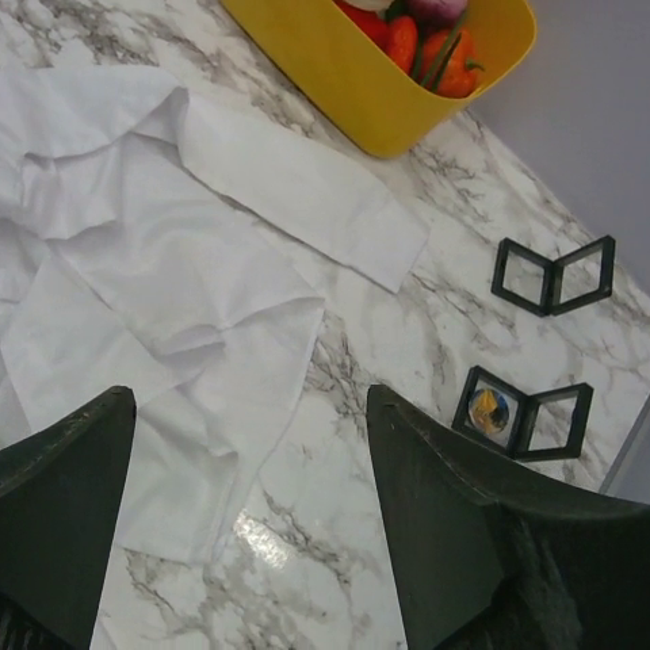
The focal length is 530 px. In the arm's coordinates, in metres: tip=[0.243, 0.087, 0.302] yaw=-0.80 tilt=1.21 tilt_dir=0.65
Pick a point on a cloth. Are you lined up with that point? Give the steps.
Cloth: at (57, 256)
Spot straight below the gripper: (156, 467)
Gap right in the image ≈ -0.086 m
Gap up in the image ≈ 0.155 m
Image right, in the arm's axes = (cos(yaw), sin(yaw)) = (cos(-0.80), sin(-0.80)) = (0.697, -0.717)
Image up, in the arm's axes = (-sin(yaw), cos(yaw)) = (0.717, 0.697)
Move = gap right * image right + gap up * image up = -0.086 * (0.697, -0.717) + 0.155 * (0.717, 0.697) = (0.051, 0.170) m
Goal = tip + move = (0.243, 0.087) + (0.051, 0.170) = (0.294, 0.257) m
Distance to move = sqrt(0.051^2 + 0.170^2) = 0.177 m
Lined up (within 0.02 m)? 0.177 >= 0.02, so no
